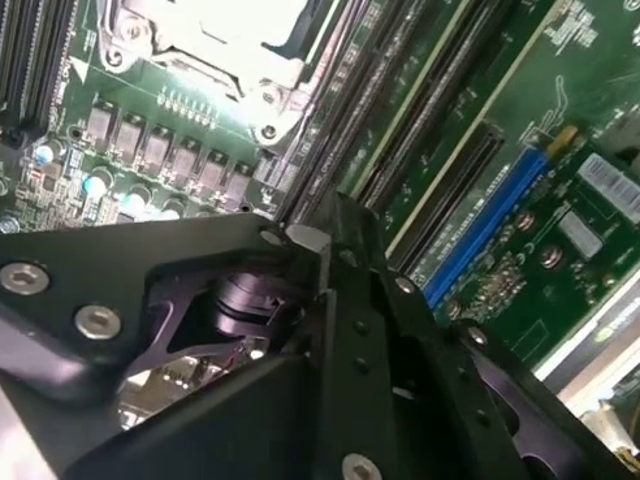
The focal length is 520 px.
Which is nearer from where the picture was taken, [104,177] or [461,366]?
[461,366]

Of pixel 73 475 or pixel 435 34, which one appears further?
pixel 435 34

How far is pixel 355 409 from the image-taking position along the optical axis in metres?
0.076

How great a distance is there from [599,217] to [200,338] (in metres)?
0.109

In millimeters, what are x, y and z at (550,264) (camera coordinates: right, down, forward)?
(66, 7, 149)

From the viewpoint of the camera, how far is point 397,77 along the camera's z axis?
16.9cm

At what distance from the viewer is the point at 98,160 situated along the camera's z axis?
187mm

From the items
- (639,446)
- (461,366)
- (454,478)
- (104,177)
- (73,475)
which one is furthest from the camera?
(639,446)

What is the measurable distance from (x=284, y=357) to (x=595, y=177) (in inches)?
4.31

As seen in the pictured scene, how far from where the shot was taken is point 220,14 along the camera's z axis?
0.512ft

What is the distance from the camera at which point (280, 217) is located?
196 millimetres

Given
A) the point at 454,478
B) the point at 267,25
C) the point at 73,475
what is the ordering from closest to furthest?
the point at 73,475 < the point at 454,478 < the point at 267,25

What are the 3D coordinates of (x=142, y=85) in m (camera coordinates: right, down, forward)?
(-0.060, -0.052, 0.173)

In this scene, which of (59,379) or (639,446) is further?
(639,446)

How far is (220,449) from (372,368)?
0.099ft

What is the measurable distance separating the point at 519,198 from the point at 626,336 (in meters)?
0.084

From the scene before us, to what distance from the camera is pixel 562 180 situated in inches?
6.36

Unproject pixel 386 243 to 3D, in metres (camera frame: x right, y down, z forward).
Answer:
(0.026, 0.002, 0.199)

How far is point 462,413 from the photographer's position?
8.6 centimetres

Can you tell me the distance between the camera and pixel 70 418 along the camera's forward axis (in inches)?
2.69

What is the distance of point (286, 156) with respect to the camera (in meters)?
0.184
